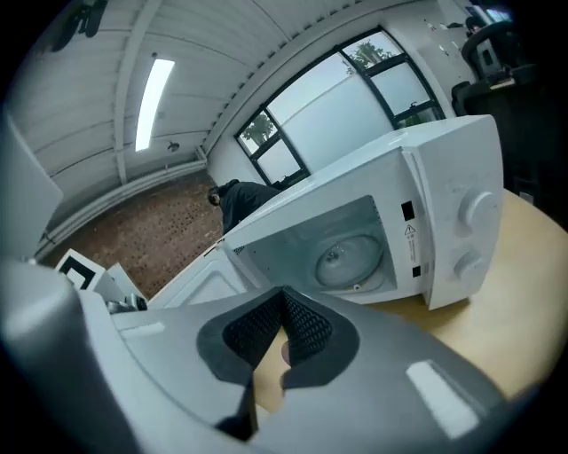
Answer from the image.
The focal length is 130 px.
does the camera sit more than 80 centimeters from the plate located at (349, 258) Nope.
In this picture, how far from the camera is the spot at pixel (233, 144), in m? The camera is 2.510 meters from the spot at pixel (233, 144).
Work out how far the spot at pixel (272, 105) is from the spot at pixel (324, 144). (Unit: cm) Best guess: 127.9 centimeters.
